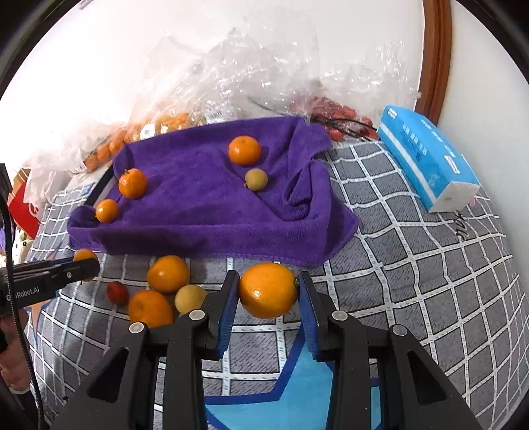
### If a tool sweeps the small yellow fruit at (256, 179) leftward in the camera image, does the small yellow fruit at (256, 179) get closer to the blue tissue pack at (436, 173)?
No

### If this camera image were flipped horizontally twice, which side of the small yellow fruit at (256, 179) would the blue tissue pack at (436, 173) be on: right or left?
Right

